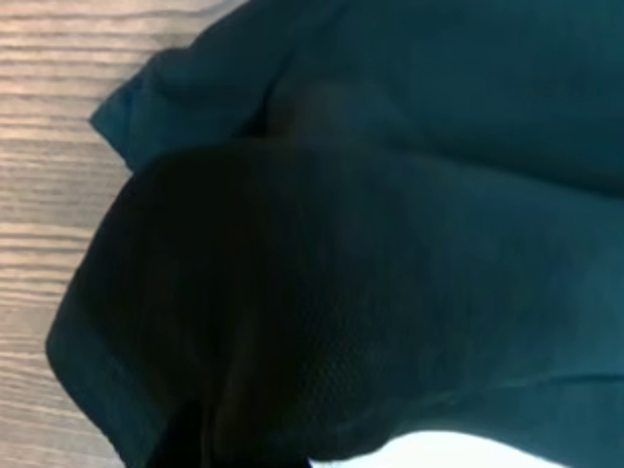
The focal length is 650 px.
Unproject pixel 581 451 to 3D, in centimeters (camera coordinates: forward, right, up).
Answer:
(28.3, 10.9, -8.9)

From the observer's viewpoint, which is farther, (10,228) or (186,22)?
(10,228)

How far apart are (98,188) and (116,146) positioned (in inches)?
0.86

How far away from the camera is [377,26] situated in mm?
267

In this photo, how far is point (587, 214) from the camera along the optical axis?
0.26 metres

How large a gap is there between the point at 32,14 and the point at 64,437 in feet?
0.68

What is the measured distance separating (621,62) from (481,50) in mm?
52

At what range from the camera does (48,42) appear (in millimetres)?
274

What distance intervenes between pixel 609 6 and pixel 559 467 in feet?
0.66

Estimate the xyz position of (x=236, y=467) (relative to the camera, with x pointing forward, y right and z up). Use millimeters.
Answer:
(75, -9, -27)

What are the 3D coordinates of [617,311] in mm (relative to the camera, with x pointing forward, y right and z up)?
(254, 111, -28)

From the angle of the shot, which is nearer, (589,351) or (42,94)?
(589,351)

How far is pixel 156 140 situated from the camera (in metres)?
0.28

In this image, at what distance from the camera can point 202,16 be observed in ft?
0.89

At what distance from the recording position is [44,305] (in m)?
0.30

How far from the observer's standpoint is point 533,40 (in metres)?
0.26

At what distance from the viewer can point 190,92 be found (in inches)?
10.56

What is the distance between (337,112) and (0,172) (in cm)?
15.9

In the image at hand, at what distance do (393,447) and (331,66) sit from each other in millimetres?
177

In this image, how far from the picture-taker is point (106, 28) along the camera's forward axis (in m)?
0.27
